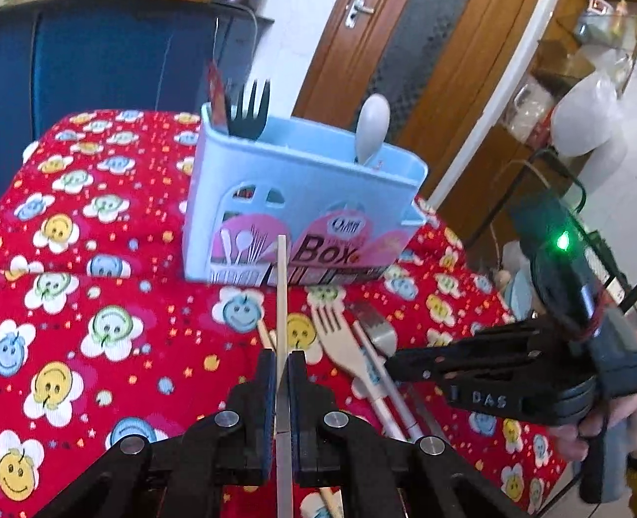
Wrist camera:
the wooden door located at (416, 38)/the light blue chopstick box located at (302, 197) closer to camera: The light blue chopstick box.
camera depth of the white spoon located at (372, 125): 8.7 inches.
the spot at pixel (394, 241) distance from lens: 9.8 inches.
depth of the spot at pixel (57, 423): 3.8 inches.
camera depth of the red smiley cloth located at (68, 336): 5.2 inches.
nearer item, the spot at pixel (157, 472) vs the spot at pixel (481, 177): The spot at pixel (157, 472).
